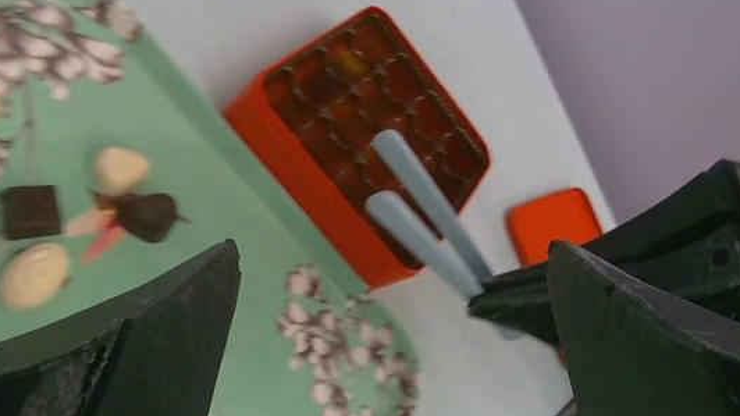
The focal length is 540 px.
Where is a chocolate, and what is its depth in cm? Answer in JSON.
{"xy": [32, 216], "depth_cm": 28.2}
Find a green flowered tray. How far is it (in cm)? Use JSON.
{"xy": [316, 390], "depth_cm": 36.9}
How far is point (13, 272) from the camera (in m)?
0.270
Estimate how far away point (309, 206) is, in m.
0.391
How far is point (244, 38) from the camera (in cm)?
44.5
